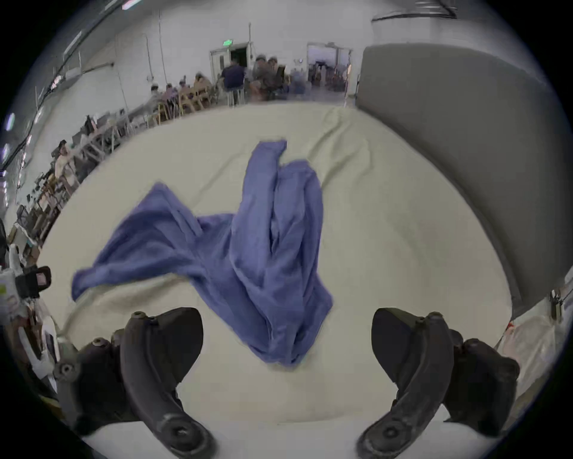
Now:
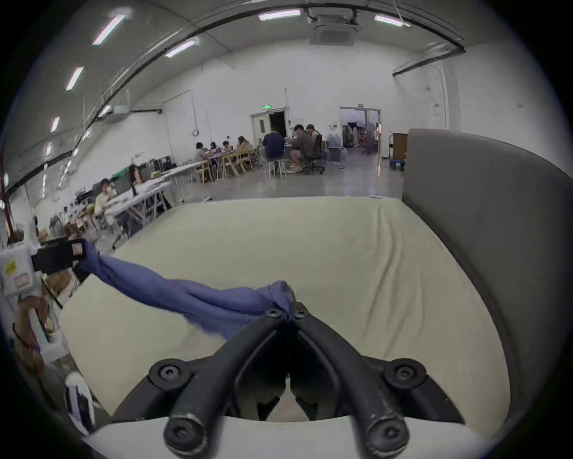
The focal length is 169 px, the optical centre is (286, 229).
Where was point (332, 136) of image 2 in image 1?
[297, 70]
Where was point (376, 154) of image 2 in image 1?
[343, 92]
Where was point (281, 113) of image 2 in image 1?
[243, 49]
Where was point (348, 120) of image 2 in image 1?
[317, 59]
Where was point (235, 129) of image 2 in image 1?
[192, 69]
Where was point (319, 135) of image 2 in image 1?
[281, 67]
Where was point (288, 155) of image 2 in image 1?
[248, 86]
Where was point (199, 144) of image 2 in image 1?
[154, 87]
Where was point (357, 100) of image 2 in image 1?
[327, 37]
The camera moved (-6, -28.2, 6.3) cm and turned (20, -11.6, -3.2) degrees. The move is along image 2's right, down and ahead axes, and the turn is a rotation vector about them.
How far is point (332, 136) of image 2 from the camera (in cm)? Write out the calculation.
In image 1: (297, 70)
Lens distortion: too large to triangulate
Depth ≈ 569.1 cm
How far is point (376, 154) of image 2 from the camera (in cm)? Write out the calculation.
In image 1: (343, 92)
Lens distortion: too large to triangulate
Depth ≈ 619.1 cm
